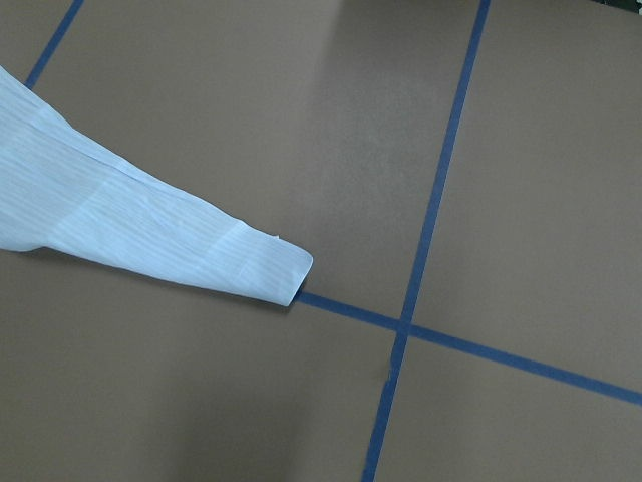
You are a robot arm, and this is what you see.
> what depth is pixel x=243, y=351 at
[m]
0.379
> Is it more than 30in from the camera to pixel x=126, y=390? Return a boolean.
false
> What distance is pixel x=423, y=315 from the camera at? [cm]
39.4
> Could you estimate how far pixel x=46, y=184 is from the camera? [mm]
412
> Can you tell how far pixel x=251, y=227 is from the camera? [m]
0.411
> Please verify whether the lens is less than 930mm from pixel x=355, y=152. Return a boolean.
true
